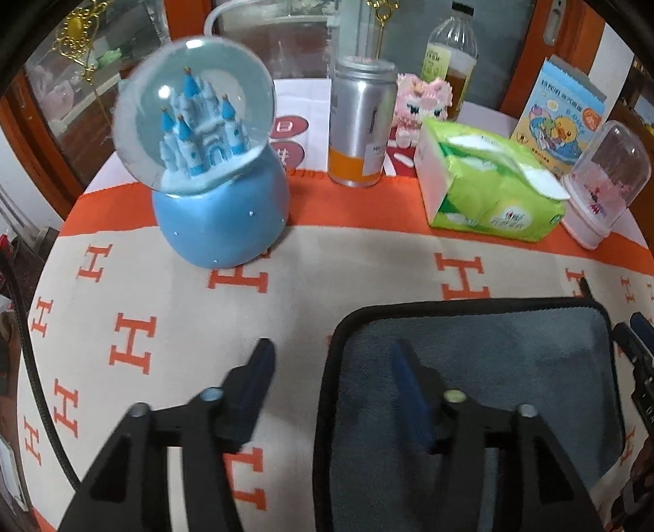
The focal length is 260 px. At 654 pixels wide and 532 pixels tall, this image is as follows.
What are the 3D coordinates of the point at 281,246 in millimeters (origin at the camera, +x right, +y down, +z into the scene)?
(-34, -15, 196)

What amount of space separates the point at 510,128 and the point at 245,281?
526 millimetres

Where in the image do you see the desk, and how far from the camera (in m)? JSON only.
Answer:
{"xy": [161, 289], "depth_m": 0.175}

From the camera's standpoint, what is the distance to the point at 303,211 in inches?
8.39

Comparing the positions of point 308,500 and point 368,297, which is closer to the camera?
point 308,500

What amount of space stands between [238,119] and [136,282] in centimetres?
15.4

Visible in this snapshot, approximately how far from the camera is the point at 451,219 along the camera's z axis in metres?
0.194

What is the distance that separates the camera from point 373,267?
18.8 cm

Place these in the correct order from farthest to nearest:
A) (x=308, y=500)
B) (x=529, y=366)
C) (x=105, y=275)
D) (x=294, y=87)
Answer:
(x=294, y=87), (x=105, y=275), (x=529, y=366), (x=308, y=500)

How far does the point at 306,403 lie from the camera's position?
0.140 m

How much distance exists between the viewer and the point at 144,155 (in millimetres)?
110

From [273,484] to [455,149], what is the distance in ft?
0.852

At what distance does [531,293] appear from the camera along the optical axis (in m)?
0.180

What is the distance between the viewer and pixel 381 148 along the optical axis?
203 millimetres

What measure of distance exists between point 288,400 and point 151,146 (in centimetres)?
16.7

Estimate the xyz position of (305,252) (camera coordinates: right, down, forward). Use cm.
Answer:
(-1.6, -1.0, 19.3)

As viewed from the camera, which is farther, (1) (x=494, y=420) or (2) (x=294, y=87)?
(2) (x=294, y=87)

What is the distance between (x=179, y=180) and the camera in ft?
0.423
